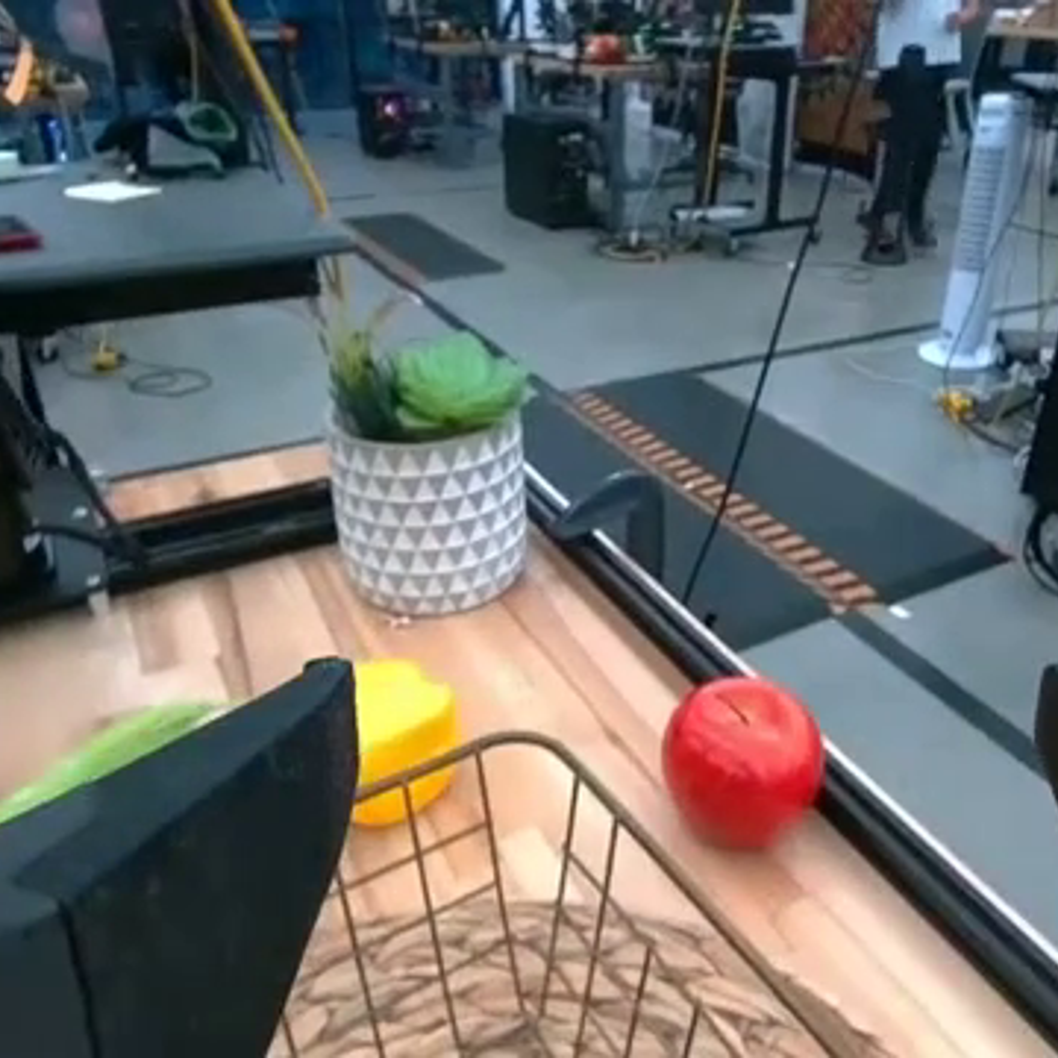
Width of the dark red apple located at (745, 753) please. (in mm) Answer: My estimate is 78 millimetres.
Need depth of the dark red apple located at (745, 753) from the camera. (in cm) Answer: The depth is 45.0 centimetres.
